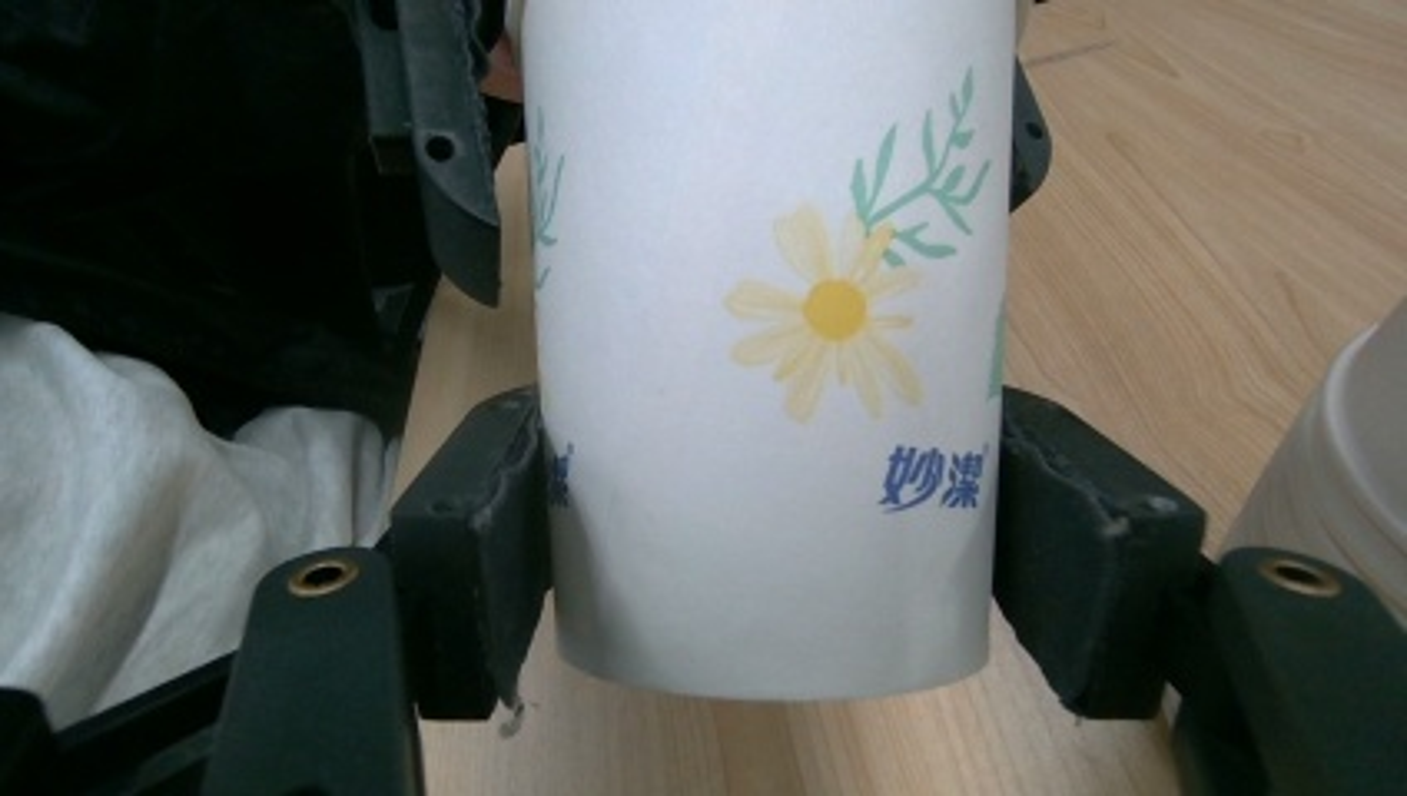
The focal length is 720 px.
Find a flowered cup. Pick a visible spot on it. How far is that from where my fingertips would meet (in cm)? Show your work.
Where the fingertips would meet: pixel (759, 439), depth ≈ 11.2 cm
Flowered cup: pixel (768, 140), depth ≈ 6.6 cm
Ahead = object depth - fingertip depth = 6.6 - 11.2 = -4.6 cm
Right of the fingertips ≈ -0.3 cm
Down from the fingertips ≈ -3.0 cm
Straight-line distance = √(ahead² + right² + down²) = √((-4.6)² + (-0.3)² + (-3.0)²) = 5.5 cm
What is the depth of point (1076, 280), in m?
0.287
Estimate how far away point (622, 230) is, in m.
0.070
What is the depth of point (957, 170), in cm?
7.0
